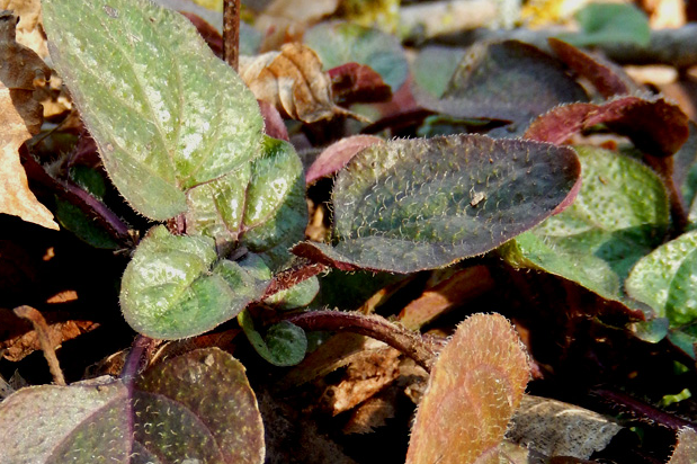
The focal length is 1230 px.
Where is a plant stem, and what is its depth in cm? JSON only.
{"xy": [371, 330], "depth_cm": 15.1}
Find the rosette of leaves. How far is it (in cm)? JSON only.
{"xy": [173, 150], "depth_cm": 15.5}
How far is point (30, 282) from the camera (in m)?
0.171
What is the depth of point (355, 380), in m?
0.167
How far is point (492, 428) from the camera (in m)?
0.142
